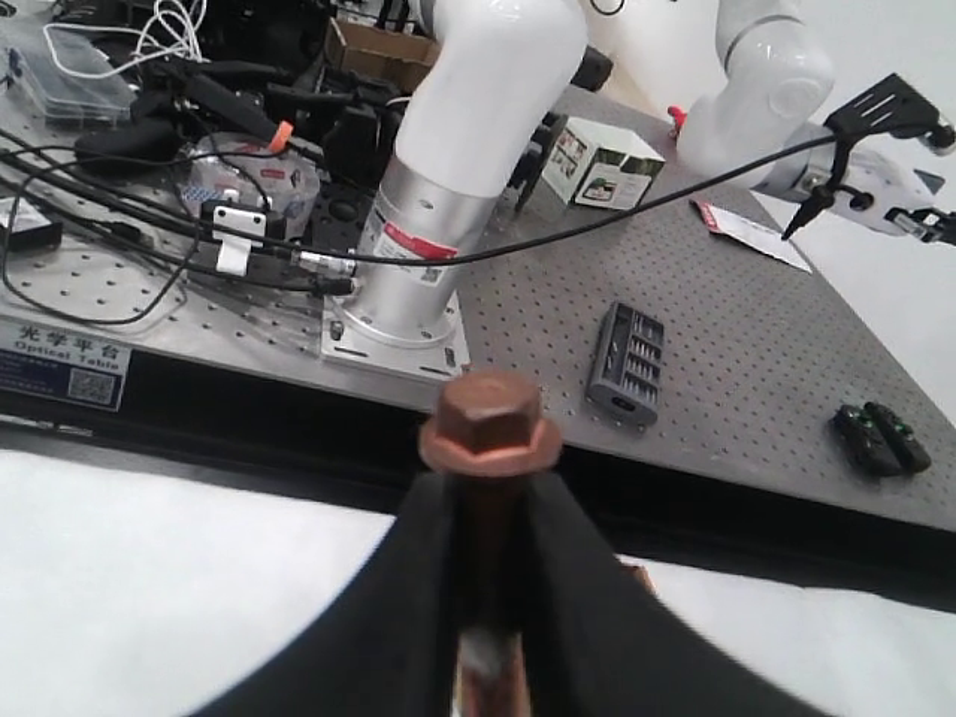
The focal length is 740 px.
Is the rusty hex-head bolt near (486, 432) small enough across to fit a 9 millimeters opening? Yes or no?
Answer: No.
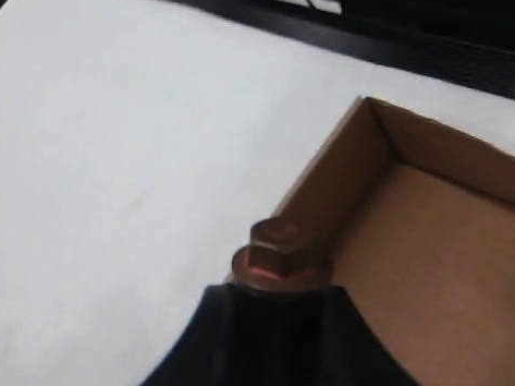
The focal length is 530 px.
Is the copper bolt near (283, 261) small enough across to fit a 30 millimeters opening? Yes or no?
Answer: Yes.
